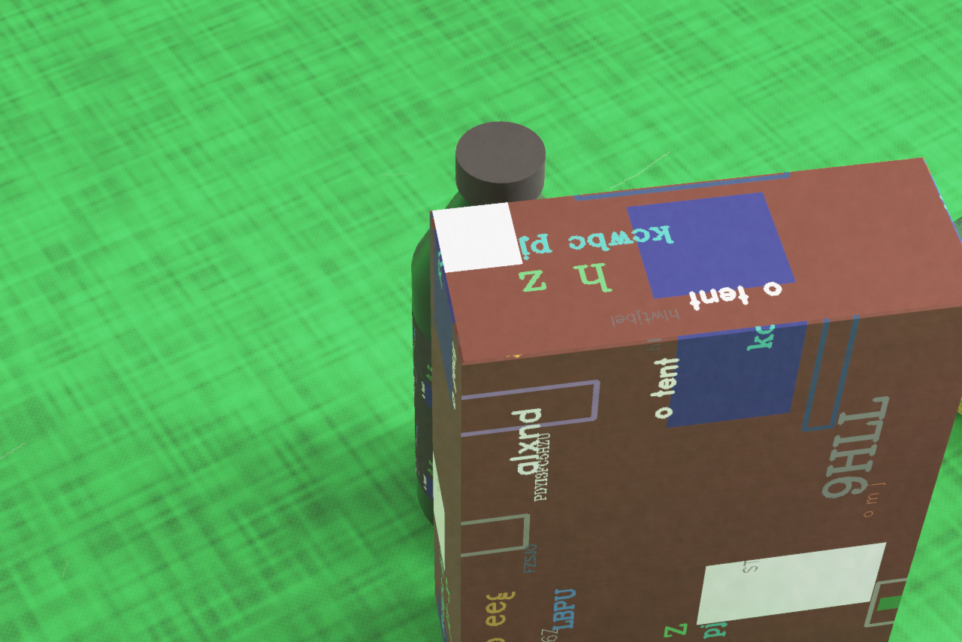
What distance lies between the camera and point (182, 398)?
2.688ft

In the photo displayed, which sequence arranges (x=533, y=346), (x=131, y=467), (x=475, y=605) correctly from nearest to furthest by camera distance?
(x=533, y=346), (x=475, y=605), (x=131, y=467)

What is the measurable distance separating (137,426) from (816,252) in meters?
0.333

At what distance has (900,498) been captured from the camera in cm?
64.5

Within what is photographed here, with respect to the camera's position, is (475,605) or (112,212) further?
(112,212)

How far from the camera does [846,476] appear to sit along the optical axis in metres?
0.631

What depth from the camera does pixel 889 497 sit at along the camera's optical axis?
0.644 meters

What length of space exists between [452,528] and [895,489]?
145 millimetres

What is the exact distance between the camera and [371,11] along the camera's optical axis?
3.242 ft

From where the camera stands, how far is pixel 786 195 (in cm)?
60.5

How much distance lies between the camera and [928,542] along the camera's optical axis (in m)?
0.774

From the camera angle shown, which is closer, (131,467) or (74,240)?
(131,467)

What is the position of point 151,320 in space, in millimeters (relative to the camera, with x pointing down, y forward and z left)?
(0, 848, 142)

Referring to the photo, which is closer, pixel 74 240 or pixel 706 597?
pixel 706 597

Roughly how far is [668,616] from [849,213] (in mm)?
161

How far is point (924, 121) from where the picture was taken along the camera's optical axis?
93.8cm

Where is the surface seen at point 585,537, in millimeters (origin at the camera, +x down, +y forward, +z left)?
(70, 633, -34)

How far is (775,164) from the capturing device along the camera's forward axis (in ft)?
3.008

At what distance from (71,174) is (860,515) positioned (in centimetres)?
42.8

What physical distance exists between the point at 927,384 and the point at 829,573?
0.099 m

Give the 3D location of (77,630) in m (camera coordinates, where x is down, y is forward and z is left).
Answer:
(0.117, 0.743, 0.152)

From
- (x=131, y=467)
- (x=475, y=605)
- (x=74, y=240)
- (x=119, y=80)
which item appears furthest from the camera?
(x=119, y=80)

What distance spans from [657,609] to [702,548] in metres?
0.035
